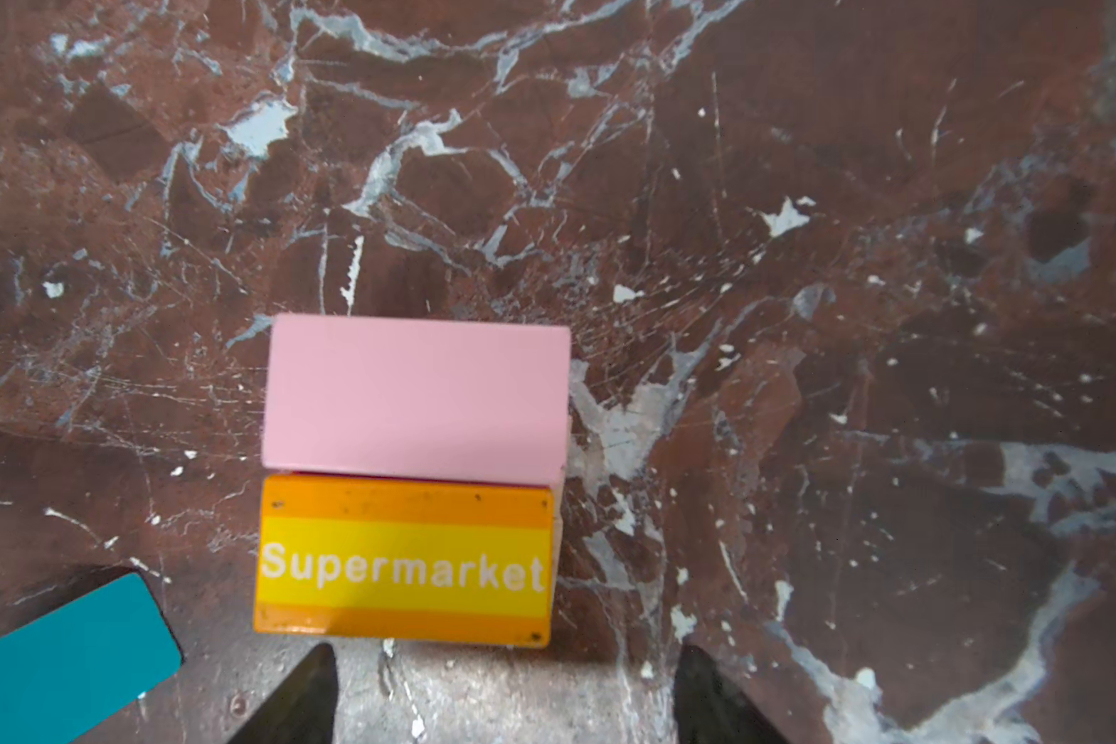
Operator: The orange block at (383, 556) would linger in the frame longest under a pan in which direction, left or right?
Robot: Left
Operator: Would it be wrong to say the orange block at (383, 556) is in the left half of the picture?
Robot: No
